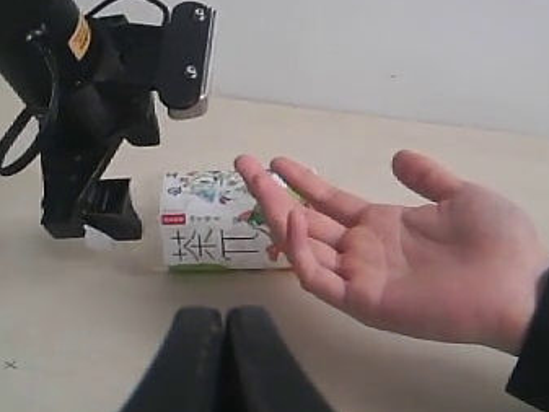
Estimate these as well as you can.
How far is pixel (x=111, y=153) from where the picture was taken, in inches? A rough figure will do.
About 19 inches from the camera.
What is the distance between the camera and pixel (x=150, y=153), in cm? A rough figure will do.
Its depth is about 71 centimeters.
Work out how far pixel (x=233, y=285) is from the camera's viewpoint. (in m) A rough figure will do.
Looks like 0.57 meters.
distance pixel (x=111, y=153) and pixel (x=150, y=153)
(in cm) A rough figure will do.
~23 centimeters
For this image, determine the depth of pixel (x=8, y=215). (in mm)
Looks like 634 millimeters.
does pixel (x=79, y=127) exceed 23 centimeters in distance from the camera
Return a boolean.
true
